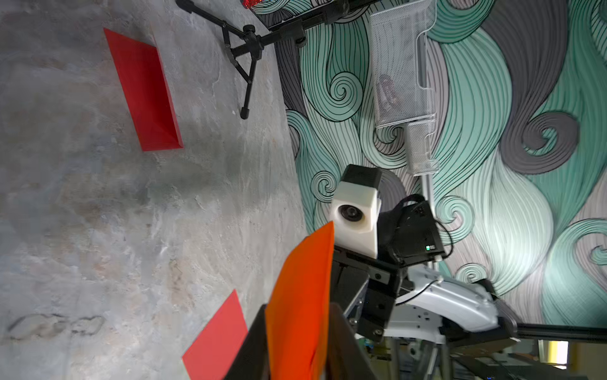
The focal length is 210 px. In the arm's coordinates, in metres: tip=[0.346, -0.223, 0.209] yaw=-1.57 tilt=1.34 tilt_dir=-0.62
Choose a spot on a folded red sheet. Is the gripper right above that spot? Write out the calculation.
Folded red sheet: at (144, 92)
Where the gripper would land: (53, 309)
Offset right in the image ≈ -0.001 m
Offset up in the image ≈ 0.216 m
Image right, in the arm's axes = (cos(yaw), sin(yaw)) = (cos(-1.57), sin(-1.57)) = (0.001, -1.000)
Image up, in the arm's axes = (-sin(yaw), cos(yaw)) = (1.000, 0.001)
Move = offset right × image right + offset up × image up = -0.001 × (0.001, -1.000) + 0.216 × (1.000, 0.001) = (0.216, 0.001) m
New position = tip + move = (0.346, -0.223) + (0.216, 0.001) = (0.562, -0.222) m
Length of the move = √(0.216² + 0.001²) = 0.216 m
Lined up (within 0.02 m)? 0.216 ≥ 0.02, so no
